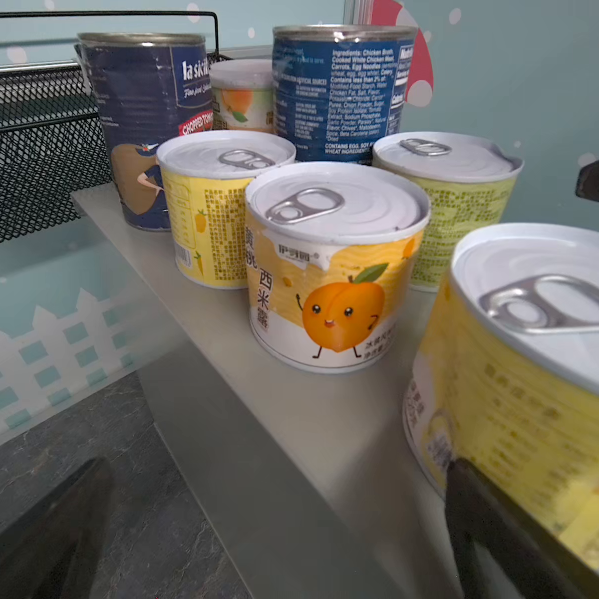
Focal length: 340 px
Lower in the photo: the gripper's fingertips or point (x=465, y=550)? Point (x=465, y=550) is lower in the photo.
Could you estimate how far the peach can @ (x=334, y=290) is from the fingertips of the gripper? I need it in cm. The peach can @ (x=334, y=290) is located 6 centimeters from the end effector's fingertips.
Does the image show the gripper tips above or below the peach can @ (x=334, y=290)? In the image, the gripper tips are below the peach can @ (x=334, y=290).
